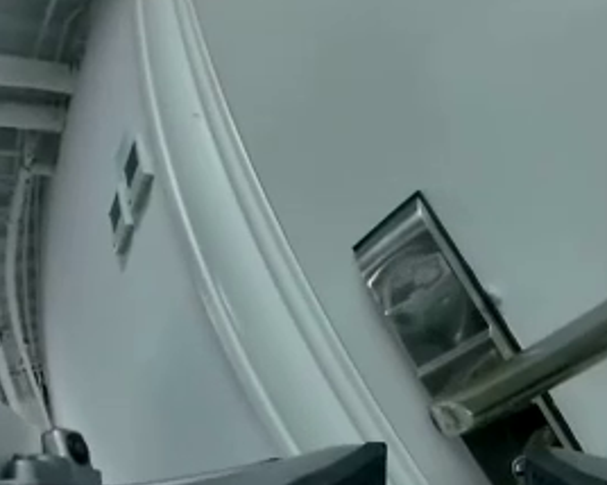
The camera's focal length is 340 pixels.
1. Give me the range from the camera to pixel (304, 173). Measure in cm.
~30.1 cm.
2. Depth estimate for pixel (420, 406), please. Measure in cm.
~22.5 cm.
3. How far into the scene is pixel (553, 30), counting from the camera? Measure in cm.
~15.3 cm.
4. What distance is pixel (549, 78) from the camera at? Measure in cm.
~15.7 cm.
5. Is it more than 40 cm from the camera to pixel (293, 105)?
No.
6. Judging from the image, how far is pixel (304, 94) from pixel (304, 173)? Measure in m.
~0.070 m.
